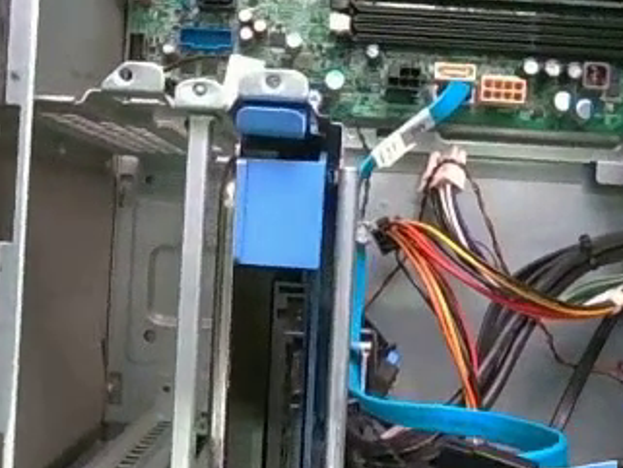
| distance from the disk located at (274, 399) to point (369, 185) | 16 centimeters. |
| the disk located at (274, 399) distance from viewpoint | 20 centimeters. |
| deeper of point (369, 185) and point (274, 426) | Point (369, 185). |
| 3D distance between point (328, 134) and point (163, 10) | 17 centimeters. |
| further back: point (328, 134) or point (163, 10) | Point (163, 10). |
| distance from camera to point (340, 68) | 33 centimeters. |
